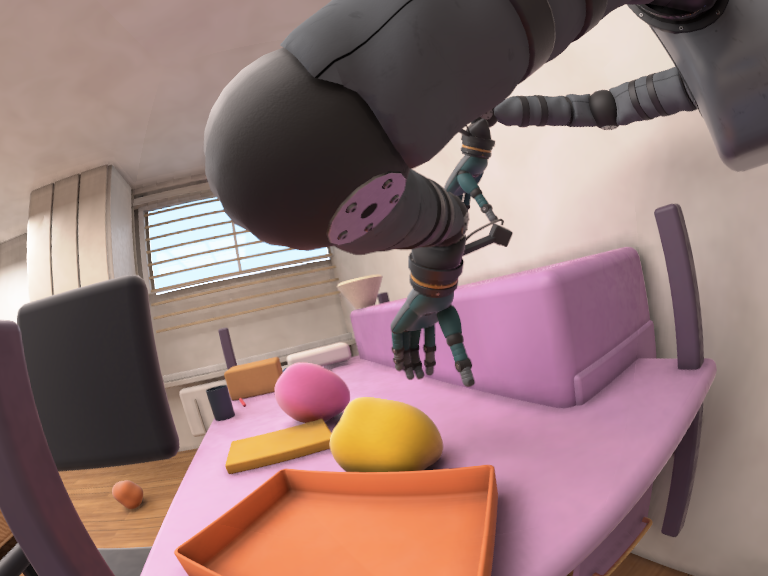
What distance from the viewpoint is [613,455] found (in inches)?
11.50

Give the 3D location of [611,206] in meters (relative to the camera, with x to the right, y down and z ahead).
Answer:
(0.576, -0.206, 0.667)

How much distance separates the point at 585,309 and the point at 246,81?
1.898 ft

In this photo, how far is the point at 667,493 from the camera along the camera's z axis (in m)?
0.535

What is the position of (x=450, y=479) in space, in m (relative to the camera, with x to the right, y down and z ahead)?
(0.077, 0.222, 0.328)

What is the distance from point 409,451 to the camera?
14.94 inches

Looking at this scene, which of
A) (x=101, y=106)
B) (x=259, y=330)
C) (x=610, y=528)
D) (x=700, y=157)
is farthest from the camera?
(x=259, y=330)

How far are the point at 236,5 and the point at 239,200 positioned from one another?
6.284ft

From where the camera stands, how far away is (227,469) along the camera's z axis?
48.7cm

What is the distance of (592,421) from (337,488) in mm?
383

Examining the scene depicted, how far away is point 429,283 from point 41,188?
3.500 m

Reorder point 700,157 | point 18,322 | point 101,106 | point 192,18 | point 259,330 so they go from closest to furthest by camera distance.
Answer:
1. point 700,157
2. point 18,322
3. point 192,18
4. point 101,106
5. point 259,330

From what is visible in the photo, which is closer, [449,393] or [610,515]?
[610,515]

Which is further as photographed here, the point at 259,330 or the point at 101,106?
the point at 259,330

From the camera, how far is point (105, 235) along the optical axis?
1914mm

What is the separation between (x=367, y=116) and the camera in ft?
0.282

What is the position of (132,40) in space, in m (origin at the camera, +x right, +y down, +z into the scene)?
(-1.361, -1.339, 1.011)

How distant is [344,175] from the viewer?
8.9 cm

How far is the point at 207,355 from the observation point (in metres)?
2.826

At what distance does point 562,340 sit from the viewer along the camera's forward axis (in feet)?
1.546

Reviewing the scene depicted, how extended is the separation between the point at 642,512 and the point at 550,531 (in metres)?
0.767

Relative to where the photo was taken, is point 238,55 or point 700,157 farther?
point 238,55

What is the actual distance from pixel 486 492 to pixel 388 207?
350mm
